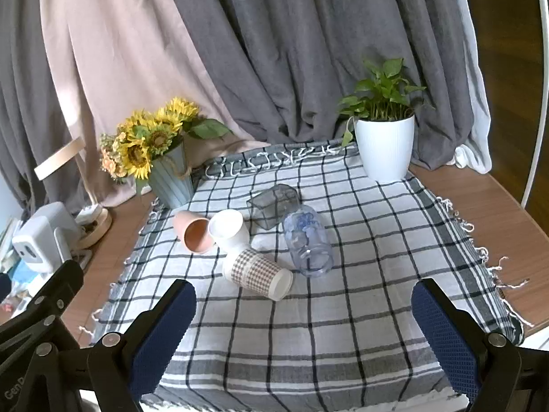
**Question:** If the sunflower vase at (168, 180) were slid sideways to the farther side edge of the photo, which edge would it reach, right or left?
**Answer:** right

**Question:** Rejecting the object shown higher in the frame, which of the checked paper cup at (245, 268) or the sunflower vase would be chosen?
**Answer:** the checked paper cup

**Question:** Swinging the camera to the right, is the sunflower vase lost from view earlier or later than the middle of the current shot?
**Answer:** earlier

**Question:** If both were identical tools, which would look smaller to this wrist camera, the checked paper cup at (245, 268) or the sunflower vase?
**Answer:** the sunflower vase

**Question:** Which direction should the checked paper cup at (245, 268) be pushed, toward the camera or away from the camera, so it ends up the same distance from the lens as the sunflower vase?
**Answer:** away from the camera

